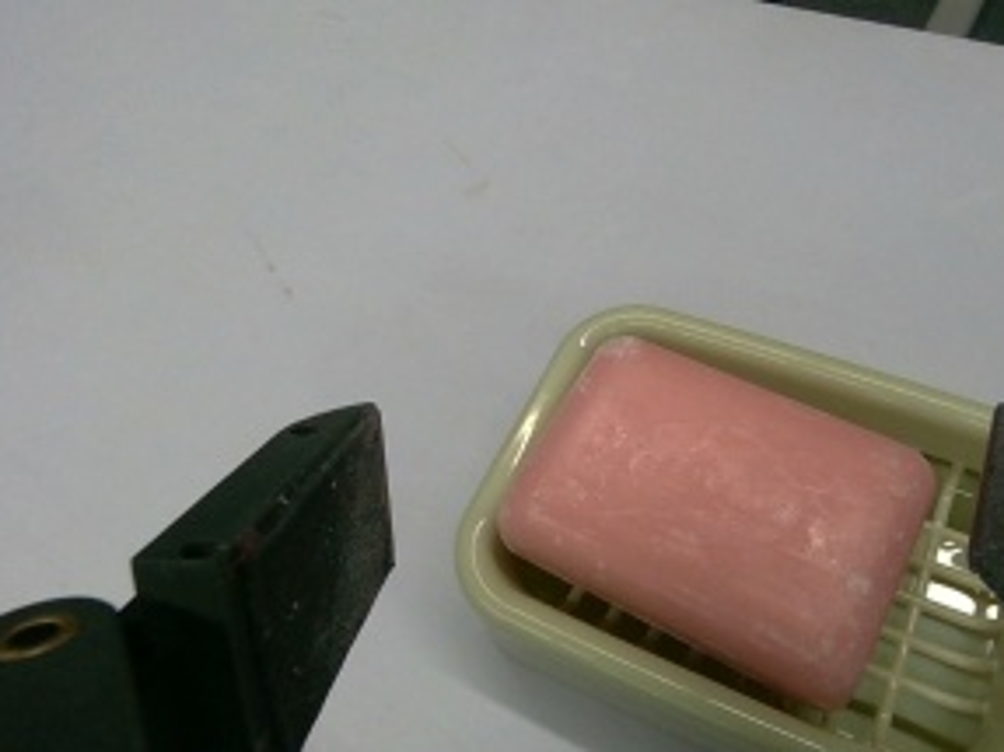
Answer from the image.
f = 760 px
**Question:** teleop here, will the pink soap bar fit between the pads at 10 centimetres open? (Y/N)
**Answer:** Y.

